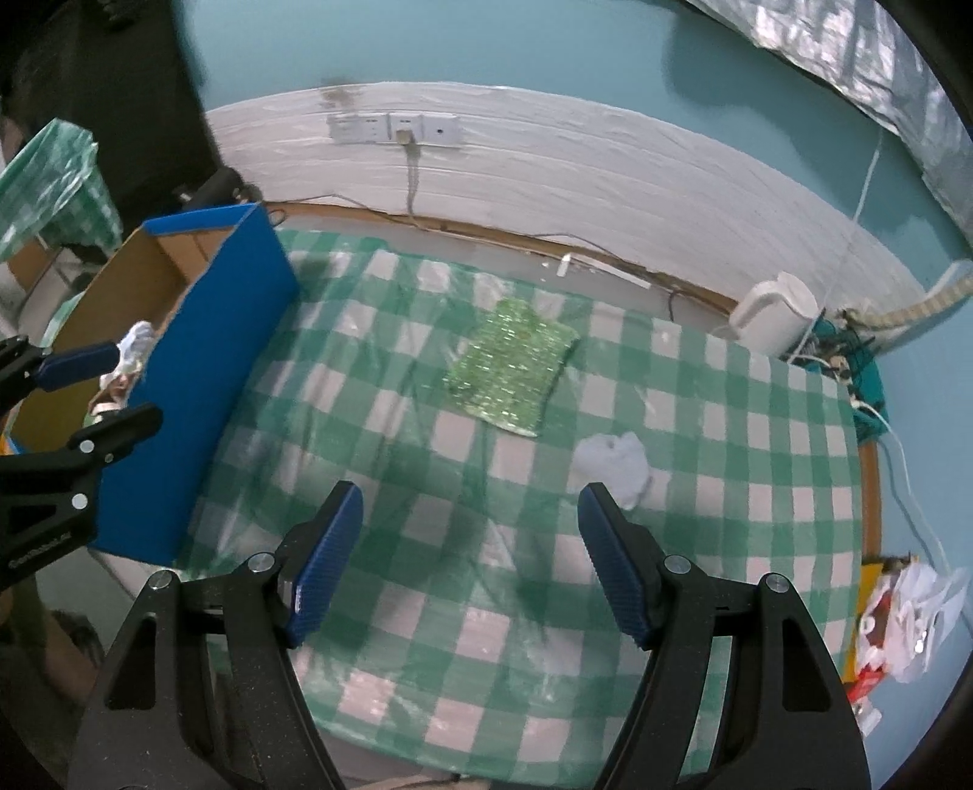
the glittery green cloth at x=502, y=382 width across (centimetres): 7
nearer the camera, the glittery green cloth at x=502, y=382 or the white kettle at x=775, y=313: glittery green cloth
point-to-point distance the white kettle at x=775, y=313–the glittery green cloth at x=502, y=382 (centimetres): 66
